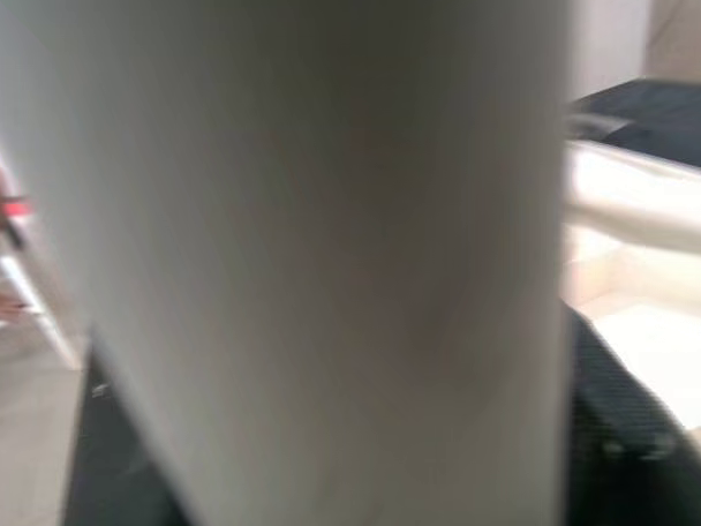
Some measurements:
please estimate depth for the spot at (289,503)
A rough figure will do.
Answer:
7 cm
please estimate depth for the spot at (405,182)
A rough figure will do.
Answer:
5 cm
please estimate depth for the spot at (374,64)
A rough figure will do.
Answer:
4 cm
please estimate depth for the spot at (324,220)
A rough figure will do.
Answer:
5 cm
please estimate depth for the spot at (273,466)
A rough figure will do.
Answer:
6 cm
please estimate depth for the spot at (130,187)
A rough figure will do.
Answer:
5 cm
